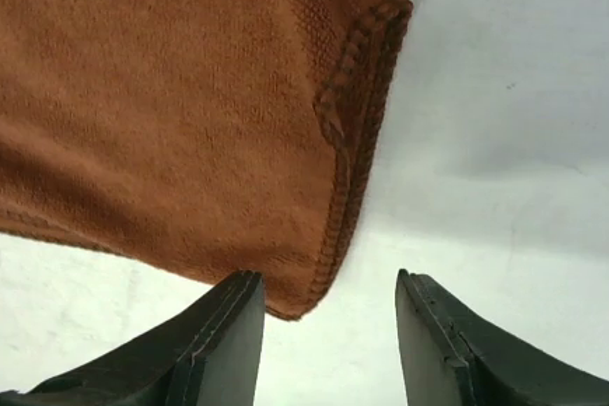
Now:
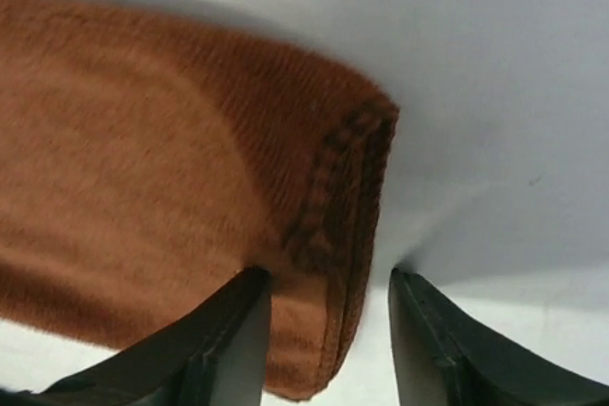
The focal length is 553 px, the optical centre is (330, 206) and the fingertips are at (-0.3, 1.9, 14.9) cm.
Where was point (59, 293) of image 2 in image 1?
[87, 194]
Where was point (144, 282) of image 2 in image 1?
[169, 182]
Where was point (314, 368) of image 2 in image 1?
[308, 283]
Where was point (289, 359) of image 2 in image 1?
[286, 272]
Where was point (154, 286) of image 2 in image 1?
[177, 187]
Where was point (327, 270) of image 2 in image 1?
[338, 149]
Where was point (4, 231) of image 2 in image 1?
[53, 122]
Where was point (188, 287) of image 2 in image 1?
[208, 189]
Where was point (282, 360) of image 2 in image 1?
[280, 273]
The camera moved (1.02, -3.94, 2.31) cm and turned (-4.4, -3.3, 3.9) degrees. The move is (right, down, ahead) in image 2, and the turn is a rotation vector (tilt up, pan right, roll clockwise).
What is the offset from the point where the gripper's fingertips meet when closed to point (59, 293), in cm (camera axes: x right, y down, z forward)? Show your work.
Same point in image 1: (87, 194)
Lens distortion: small
With the camera's turn undone = (87, 194) rotated by (4.4, 3.3, -3.9) degrees = (122, 167)
Disparity in y = 167 - 293 = -126 px
Pixels from centre = 167 - 206 = -39 px
Depth = (focal length * move down - pixels from centre * move ahead) / disparity = (553 * (-3.94) - (-39) * 2.31) / (-126) = (-2178.82 - (-90.09)) / (-126) = -2088.73 / (-126) = 16.6 cm
Right of the camera = (x - centre x) * depth / focal length = (59 - 330) * 16.6 / 553 = -8.1 cm
Down from the camera = (y - centre y) * depth / focal length = (293 - 206) * 16.6 / 553 = 2.6 cm
Offset = (right, down, depth) - fingertips = (-8.1, 2.6, 16.6) - (-0.3, 1.9, 14.9) = (-7.8, 0.7, 1.7) cm
Between the fingers? no
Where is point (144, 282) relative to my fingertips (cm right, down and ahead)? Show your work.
Same point in image 1: (169, 182)
Lens distortion: small
With the camera's turn undone = (169, 182) rotated by (4.4, 3.3, -3.9) degrees = (200, 150)
Disparity in y = 150 - 282 = -132 px
Pixels from centre = 150 - 206 = -56 px
Depth = (focal length * move down - pixels from centre * move ahead) / disparity = (553 * (-3.94) - (-56) * 2.31) / (-132) = (-2178.82 - (-129.36)) / (-132) = -2049.46 / (-132) = 15.5 cm
Right of the camera = (x - centre x) * depth / focal length = (144 - 330) * 15.5 / 553 = -5.2 cm
Down from the camera = (y - centre y) * depth / focal length = (282 - 206) * 15.5 / 553 = 2.1 cm
Offset = (right, down, depth) - fingertips = (-5.2, 2.1, 15.5) - (-0.3, 1.9, 14.9) = (-4.9, 0.2, 0.6) cm
Between the fingers? maybe
